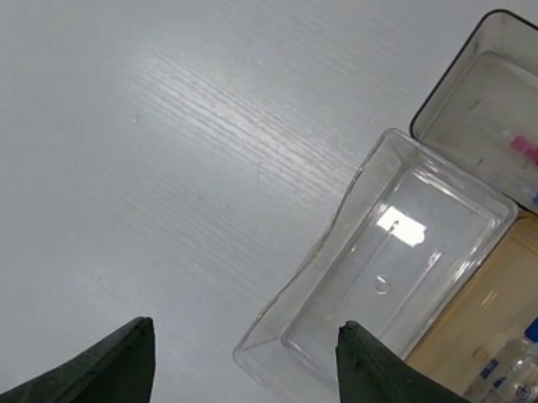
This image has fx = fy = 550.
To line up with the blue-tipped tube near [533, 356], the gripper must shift right.
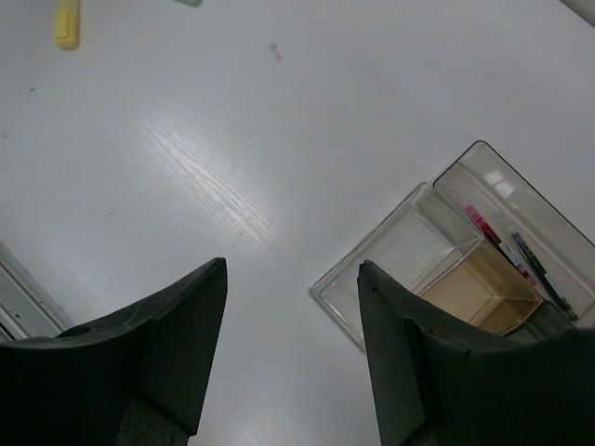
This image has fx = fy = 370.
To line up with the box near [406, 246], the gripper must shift right.
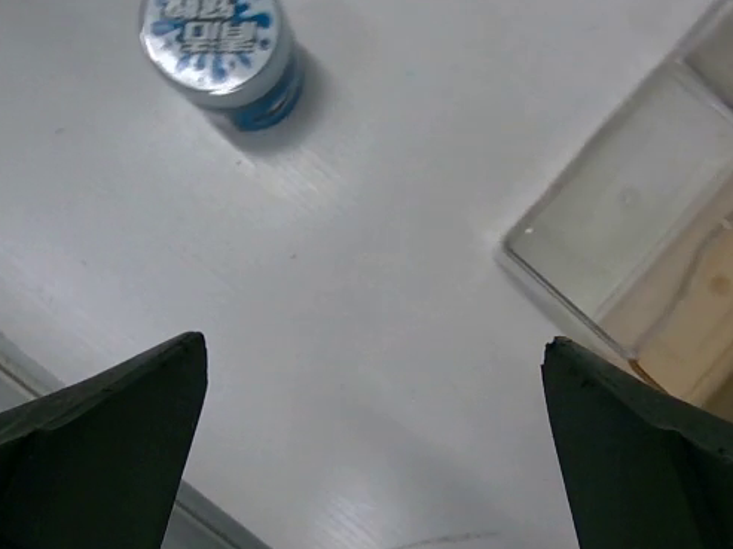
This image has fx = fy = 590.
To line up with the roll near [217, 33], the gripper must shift left.
